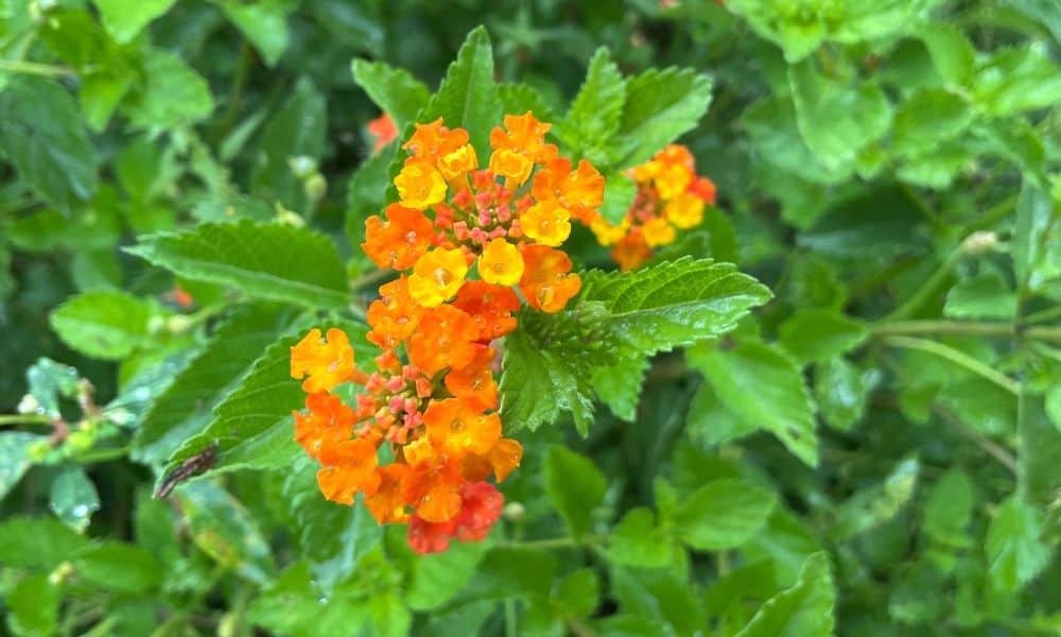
- I want to know how far the green leaf located at (255, 260) is from the camera. Tell me briefly.
- Maybe 18.3 centimetres.
- For this image, is the individual flower floret located at (323, 361) less than 30 centimetres away from the camera?
- Yes
- Looking at this photo, would you say the surface at (118, 203) is nearer to the camera than the surface at (419, 231)?
- No
- Which is farther from the spot the photo was taken from, the surface at (110, 84) or the surface at (665, 298)? Tell me briefly.
- The surface at (110, 84) sits farther back.
